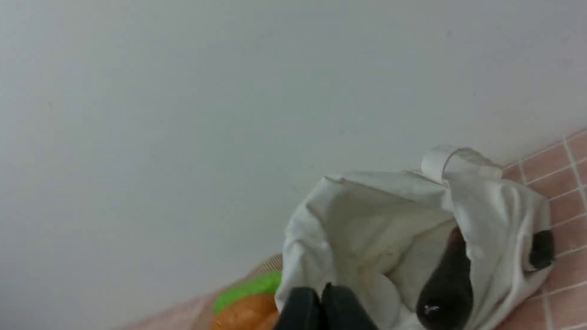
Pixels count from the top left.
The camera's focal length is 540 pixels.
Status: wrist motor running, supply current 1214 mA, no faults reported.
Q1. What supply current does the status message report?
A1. The reported supply current is 1214 mA.

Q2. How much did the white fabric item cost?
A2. Can't tell from the photo

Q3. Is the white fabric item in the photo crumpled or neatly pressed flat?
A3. Crumpled

Q4. depth of the bag @ (370, 236)
A4. The camera is 21 inches from the bag @ (370, 236).

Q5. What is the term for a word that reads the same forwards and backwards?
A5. A palindrome

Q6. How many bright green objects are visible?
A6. One

Q7. depth check: the spot at (486, 33) vs the spot at (278, 145), which is farther
A7. Looks like the spot at (278, 145).

